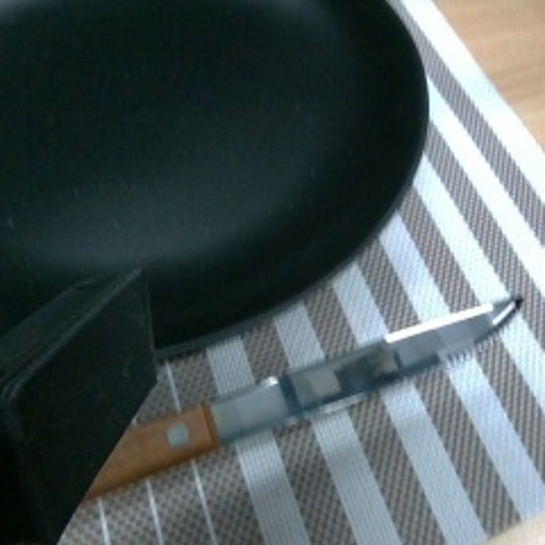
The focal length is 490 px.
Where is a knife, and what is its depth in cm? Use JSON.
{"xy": [323, 387], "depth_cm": 14.8}
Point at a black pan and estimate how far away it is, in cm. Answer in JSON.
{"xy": [173, 137], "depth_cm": 18.3}
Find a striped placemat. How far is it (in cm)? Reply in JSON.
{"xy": [428, 466], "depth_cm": 14.2}
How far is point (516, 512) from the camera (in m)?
0.14
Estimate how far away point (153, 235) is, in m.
0.16
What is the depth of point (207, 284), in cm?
15.1
